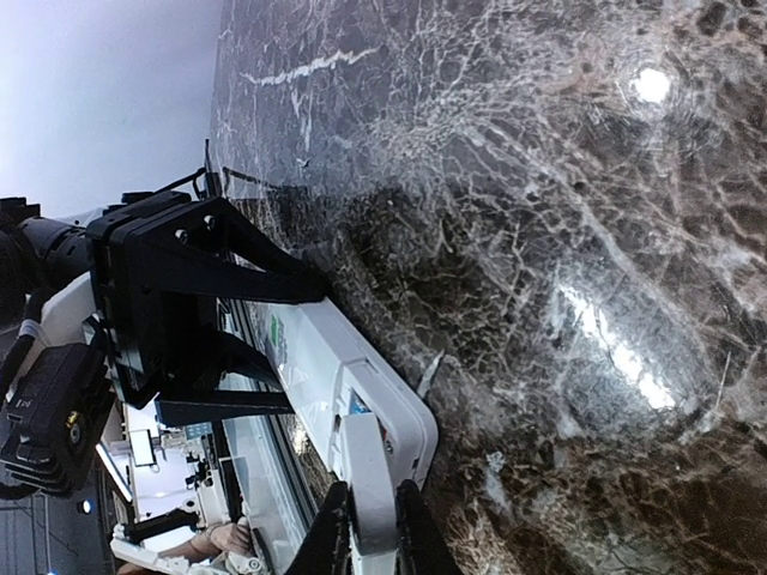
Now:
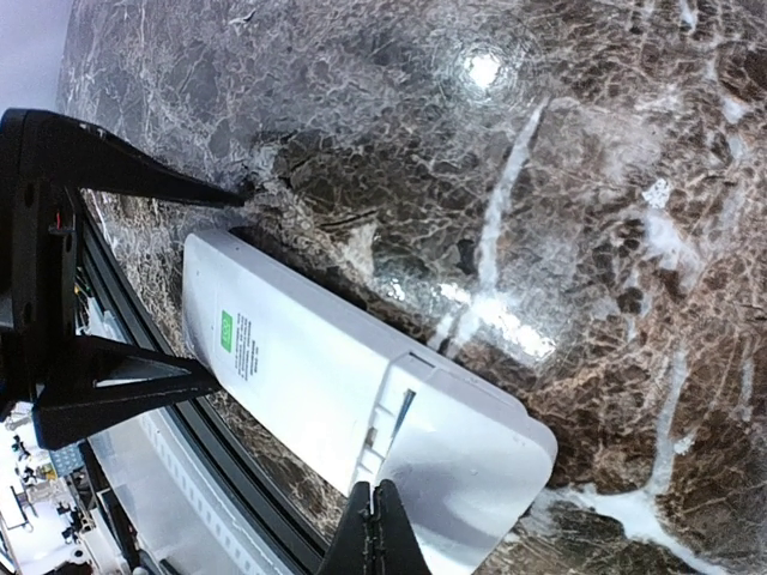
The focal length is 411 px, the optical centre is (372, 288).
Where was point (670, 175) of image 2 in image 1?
[505, 453]
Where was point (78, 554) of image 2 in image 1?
[190, 504]
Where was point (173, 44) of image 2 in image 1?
[270, 150]
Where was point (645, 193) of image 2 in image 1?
[488, 455]
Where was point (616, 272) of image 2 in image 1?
[466, 494]
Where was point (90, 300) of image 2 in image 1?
[227, 315]
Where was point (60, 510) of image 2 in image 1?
[189, 459]
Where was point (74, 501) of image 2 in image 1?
[204, 453]
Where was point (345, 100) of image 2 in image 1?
[349, 281]
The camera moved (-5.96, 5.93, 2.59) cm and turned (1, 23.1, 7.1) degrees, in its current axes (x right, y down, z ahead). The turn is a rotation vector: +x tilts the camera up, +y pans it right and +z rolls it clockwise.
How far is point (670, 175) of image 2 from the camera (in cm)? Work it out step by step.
Match in image 1: (505, 453)
Lens distortion: too large to triangulate
Estimated depth ≈ 6.4 cm
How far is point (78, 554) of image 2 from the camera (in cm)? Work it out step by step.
Match in image 1: (190, 504)
Lens distortion: too large to triangulate
Estimated depth ≈ 61.8 cm
